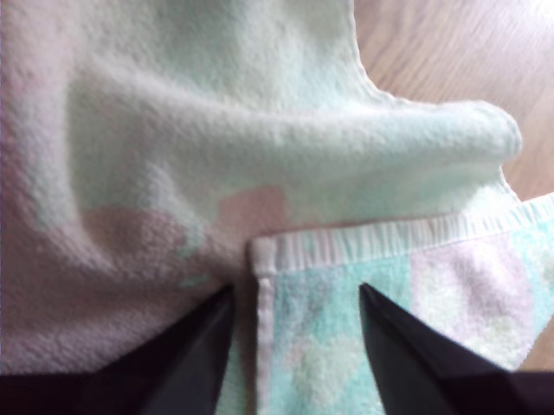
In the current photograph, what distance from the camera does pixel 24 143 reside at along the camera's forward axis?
0.097 metres

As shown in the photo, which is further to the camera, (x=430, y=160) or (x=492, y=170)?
(x=492, y=170)

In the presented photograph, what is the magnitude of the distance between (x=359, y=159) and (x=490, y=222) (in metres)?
0.110

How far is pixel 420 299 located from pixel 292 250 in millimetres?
71

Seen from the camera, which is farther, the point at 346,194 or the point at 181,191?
the point at 346,194

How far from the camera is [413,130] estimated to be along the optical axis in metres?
0.139

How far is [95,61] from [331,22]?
9.3cm

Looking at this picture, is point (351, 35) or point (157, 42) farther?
point (351, 35)

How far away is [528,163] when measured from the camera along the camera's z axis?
23.4 centimetres

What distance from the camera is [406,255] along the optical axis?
0.557 ft

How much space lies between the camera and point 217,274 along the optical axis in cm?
12.6

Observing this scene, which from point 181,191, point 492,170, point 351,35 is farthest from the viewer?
point 492,170

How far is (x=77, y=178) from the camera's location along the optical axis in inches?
4.22

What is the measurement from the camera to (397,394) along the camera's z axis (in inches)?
3.91

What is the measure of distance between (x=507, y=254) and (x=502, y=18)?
0.132 m

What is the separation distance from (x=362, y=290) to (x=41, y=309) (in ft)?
0.309

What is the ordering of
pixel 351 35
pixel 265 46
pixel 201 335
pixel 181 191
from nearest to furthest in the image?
pixel 201 335 < pixel 181 191 < pixel 265 46 < pixel 351 35

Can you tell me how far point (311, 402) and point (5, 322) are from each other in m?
0.101

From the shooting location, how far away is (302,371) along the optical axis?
14.3cm

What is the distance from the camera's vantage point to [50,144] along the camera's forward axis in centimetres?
10.2

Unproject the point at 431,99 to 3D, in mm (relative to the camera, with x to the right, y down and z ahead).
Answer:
(72, -54, 189)

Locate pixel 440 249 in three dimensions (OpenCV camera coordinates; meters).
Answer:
(0.073, 0.017, 0.182)

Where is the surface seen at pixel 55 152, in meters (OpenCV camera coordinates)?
(-0.059, -0.016, 0.103)
